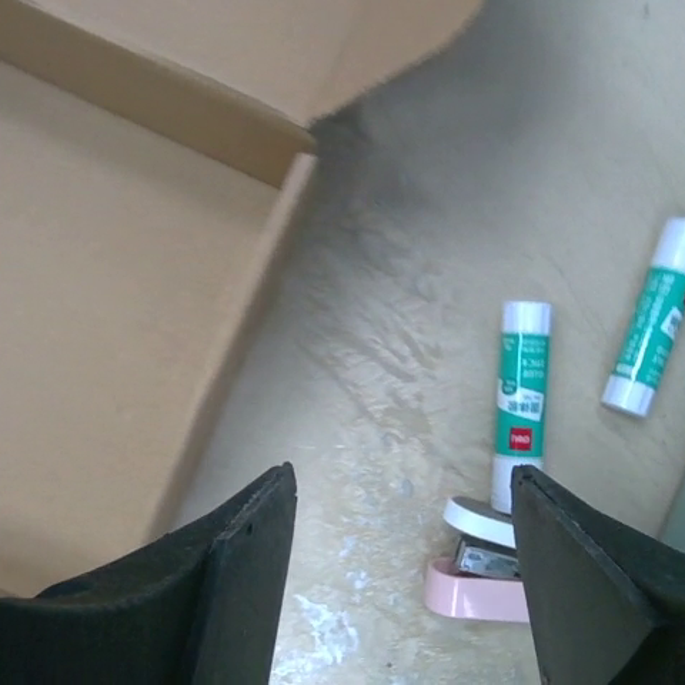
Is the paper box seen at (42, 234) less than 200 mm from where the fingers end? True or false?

True.

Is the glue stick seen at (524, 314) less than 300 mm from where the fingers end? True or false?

True.

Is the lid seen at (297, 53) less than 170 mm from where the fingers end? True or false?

True.

